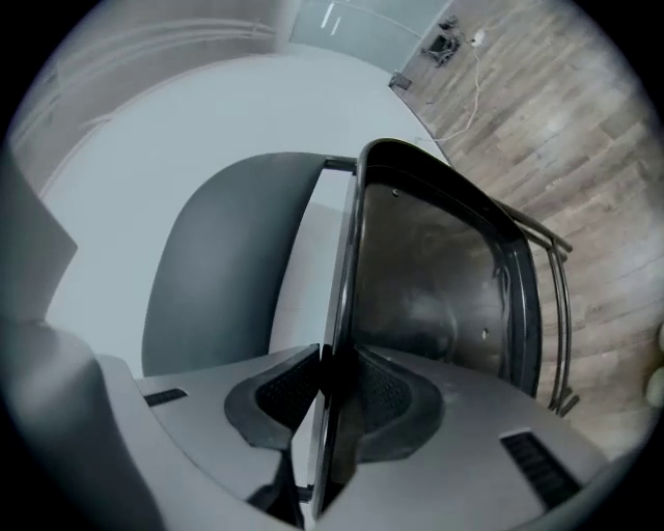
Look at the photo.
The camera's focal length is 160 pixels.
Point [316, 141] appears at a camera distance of three hundred fifty millimetres.
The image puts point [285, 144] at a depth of three hundred eight millimetres.
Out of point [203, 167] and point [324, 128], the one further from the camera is point [324, 128].
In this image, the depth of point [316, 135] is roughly three hundred sixty-two millimetres.
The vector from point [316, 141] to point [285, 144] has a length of ninety-one millimetres.
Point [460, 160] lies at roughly seven hundred fifteen millimetres from the camera.
